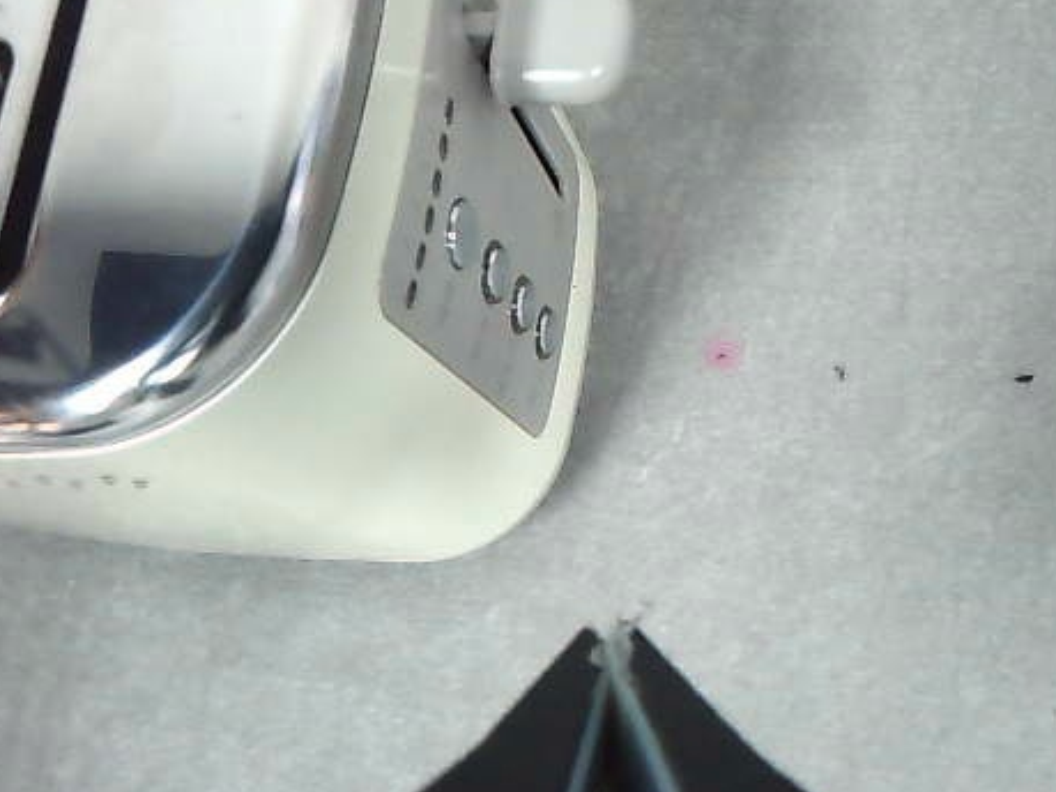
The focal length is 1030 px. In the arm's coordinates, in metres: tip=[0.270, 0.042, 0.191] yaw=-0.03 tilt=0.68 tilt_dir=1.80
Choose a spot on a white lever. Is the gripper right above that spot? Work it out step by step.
White lever: pixel (562, 33)
Going straight down, the gripper lands at: (749, 702)
Offset right in the picture: about -0.023 m
Offset up in the picture: about 0.127 m
Picture right, in the arm's axes = (cos(yaw), sin(yaw)) = (cos(-0.03), sin(-0.03)) = (1.000, -0.030)
Picture up, in the arm's axes = (-sin(yaw), cos(yaw)) = (0.030, 1.000)
Move = offset right * picture right + offset up * picture up = -0.023 * (1.000, -0.030) + 0.127 * (0.030, 1.000) = (-0.019, 0.128) m
Goal = tip + move = (0.270, 0.042) + (-0.019, 0.128) = (0.251, 0.170) m
Length of the move = sqrt((-0.019)^2 + 0.128^2) = 0.129 m
Lined up (within 0.02 m)? 0.129 >= 0.02, so no
